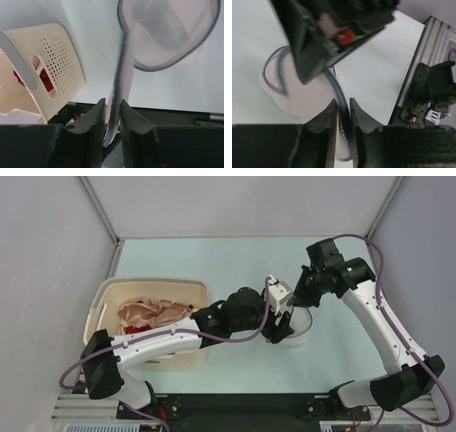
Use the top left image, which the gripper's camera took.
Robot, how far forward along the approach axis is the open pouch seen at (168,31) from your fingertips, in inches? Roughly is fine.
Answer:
7in
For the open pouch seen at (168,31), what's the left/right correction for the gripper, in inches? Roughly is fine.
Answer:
right 5in
